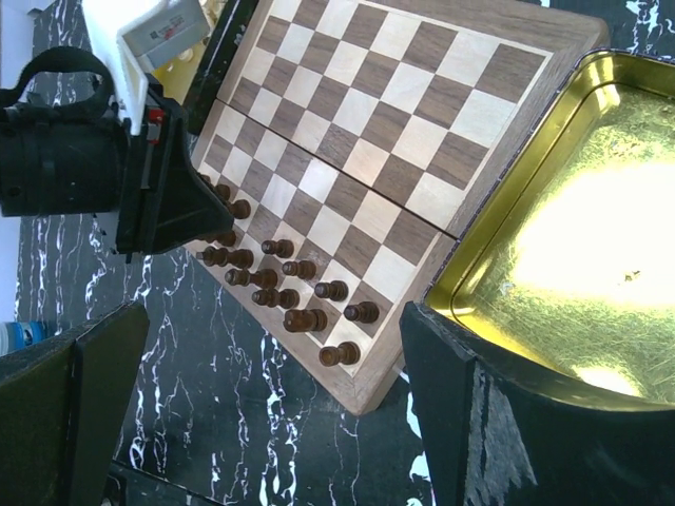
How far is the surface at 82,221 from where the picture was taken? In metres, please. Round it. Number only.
0.61

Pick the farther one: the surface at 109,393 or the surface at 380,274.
surface at 380,274

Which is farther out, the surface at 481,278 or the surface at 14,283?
surface at 14,283

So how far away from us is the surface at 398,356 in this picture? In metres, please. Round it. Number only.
0.32

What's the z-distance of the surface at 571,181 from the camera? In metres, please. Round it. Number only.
0.28

